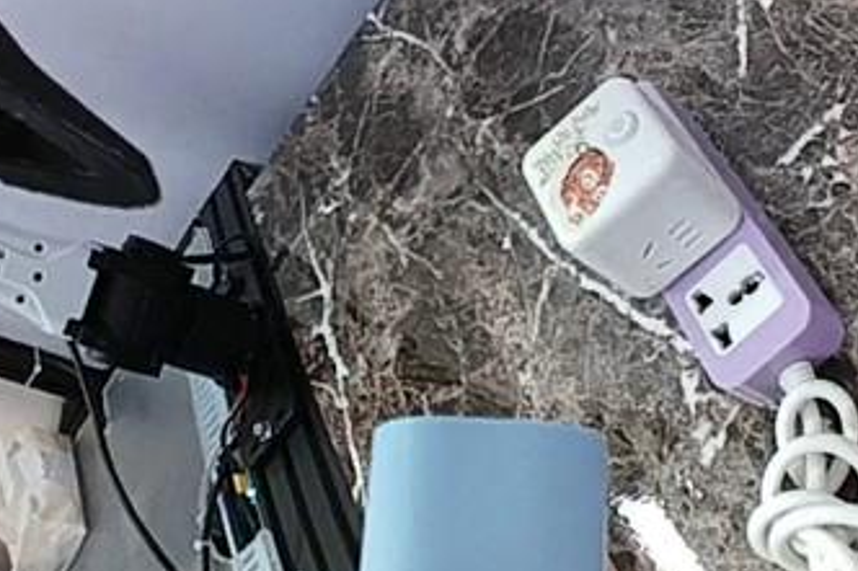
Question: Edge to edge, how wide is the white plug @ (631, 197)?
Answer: 3.0 in

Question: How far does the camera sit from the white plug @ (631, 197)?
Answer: 12.2 in

